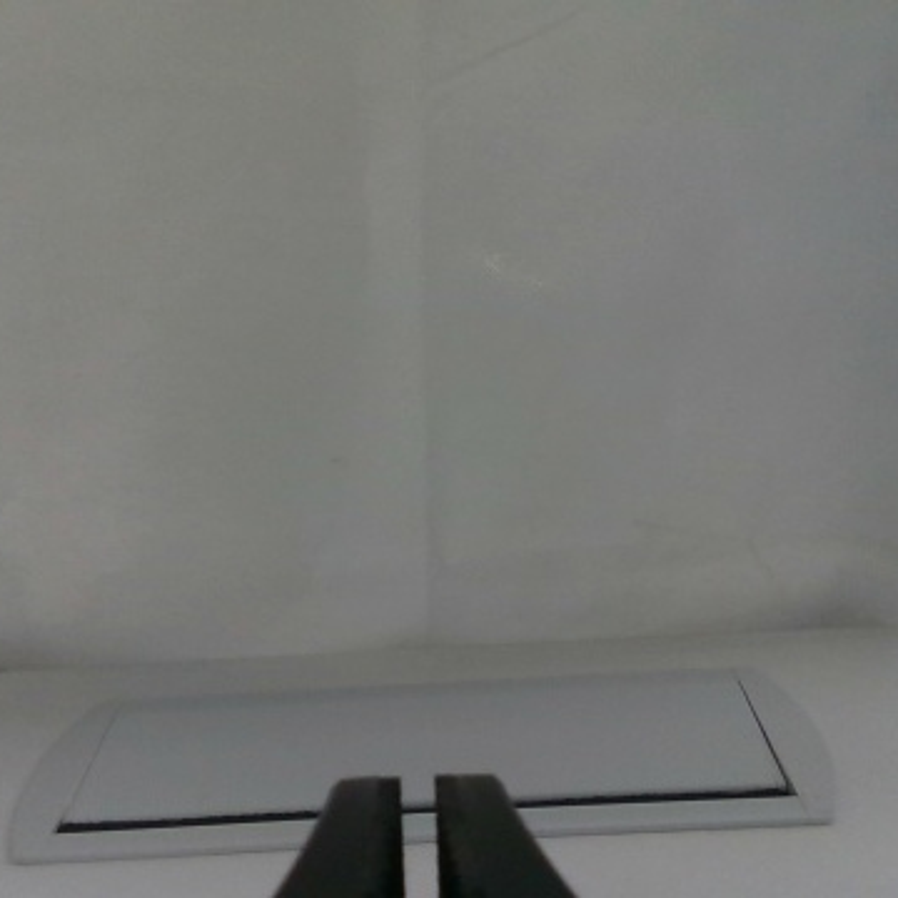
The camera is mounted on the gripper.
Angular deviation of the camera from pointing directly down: 72°
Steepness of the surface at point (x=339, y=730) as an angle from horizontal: 0°
